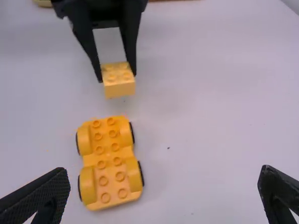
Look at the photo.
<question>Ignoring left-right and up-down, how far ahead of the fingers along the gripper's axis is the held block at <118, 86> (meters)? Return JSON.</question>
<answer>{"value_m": 0.115}</answer>
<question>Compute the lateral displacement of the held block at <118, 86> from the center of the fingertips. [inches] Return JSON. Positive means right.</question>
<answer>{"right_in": -1.7}</answer>
